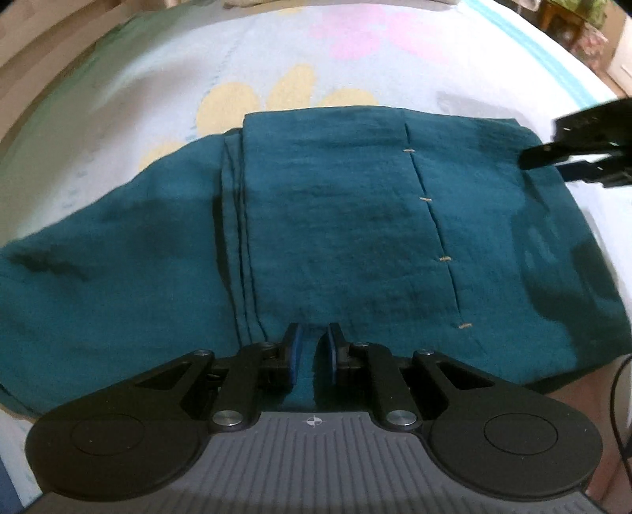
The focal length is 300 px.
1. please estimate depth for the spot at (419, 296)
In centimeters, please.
15.2cm
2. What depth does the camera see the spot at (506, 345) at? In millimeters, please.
140mm
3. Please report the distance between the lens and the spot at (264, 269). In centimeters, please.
15.9cm
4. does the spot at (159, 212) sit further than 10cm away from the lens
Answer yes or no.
Yes
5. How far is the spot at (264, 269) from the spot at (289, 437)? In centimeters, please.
11.0cm
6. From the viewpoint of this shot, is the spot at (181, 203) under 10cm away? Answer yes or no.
No
